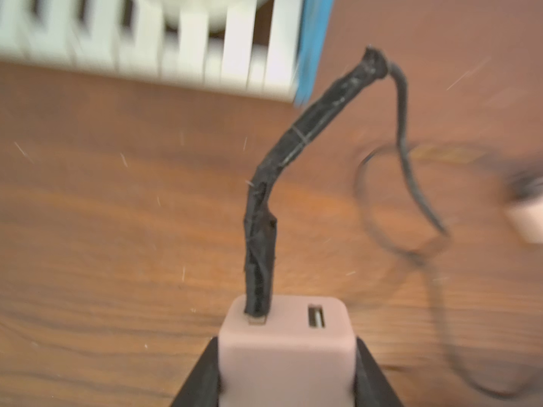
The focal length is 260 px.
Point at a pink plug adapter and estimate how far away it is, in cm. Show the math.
Position in the image: (288, 355)
Opposite edges: (218, 351), (356, 351)
Span in the image = 356 - 218 = 138 px
Real span ≈ 4.0 cm
Distance from the camera = focal length * real span / span in the image = 260 * 4.0 / 138 = 7.5 cm
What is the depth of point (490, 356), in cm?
21.4
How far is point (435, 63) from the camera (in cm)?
20.9
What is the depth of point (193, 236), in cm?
19.7
